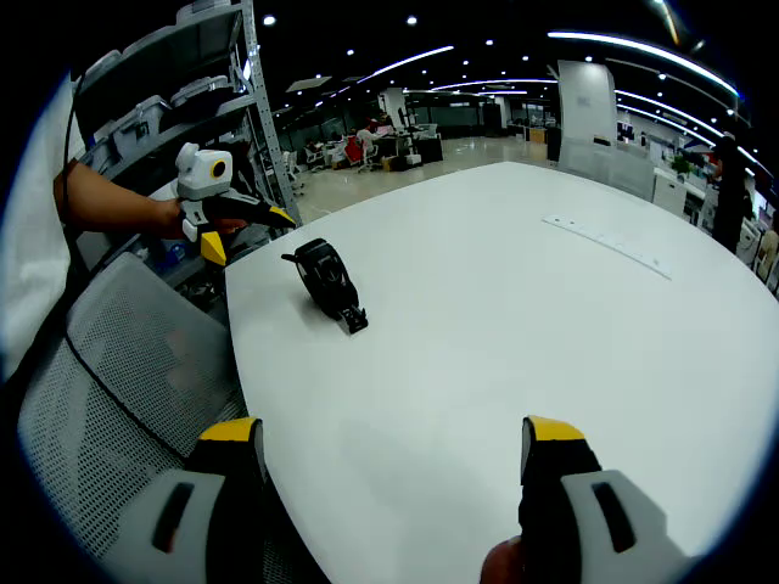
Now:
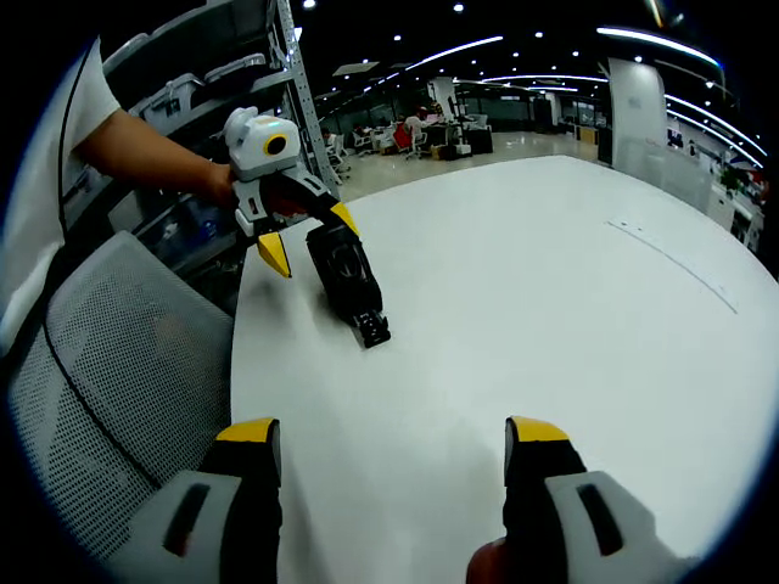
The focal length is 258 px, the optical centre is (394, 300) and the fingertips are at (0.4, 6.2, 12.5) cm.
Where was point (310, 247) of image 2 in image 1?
[298, 260]
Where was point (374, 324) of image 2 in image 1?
[354, 316]
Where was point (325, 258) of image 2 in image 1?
[313, 268]
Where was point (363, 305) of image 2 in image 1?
[344, 303]
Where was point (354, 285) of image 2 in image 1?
[336, 288]
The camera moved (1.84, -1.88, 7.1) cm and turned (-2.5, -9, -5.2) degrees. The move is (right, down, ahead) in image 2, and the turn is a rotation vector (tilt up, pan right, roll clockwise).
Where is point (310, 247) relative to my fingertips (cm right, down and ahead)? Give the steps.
Match in image 1: (298, 260)
Lens distortion: small
With the camera's turn undone = (298, 260) rotated by (2.5, 9, 5.2) degrees = (346, 244)
Disparity in x = 346 − 310 = 36 px
Pixels from centre = 346 − 394 = -48 px
Depth = (focal length × move right − pixels from centre × move ahead) / disparity = (258 × 1.84 − (-48) × 7.1) / 36 = (474.72 − (-340.8)) / 36 = 815.52 / 36 = 22.7 cm
Right of the camera ≈ -7.7 cm
Down from the camera ≈ -5.0 cm
From the fingertips = (right, down, depth) − fingertips = (-7.7, -5.0, 22.7) − (0.4, 6.2, 12.5) = (-8.1, -11.2, 10.2) cm
Would the fingertips close on that exact spot? no
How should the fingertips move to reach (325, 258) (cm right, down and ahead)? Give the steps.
Match in image 1: (313, 268)
Lens distortion: small
With the camera's turn undone = (313, 268) rotated by (2.5, 9, 5.2) degrees = (359, 253)
Disparity in x = 359 − 325 = 34 px
Pixels from centre = 359 − 394 = -35 px
Depth = (focal length × move right − pixels from centre × move ahead) / disparity = (258 × 1.84 − (-35) × 7.1) / 34 = (474.72 − (-248.5)) / 34 = 723.22 / 34 = 21.3 cm
Right of the camera ≈ -5.9 cm
Down from the camera ≈ -3.6 cm
From the fingertips = (right, down, depth) − fingertips = (-5.9, -3.6, 21.3) − (0.4, 6.2, 12.5) = (-6.3, -9.8, 8.8) cm
Would the fingertips close on that exact spot? no
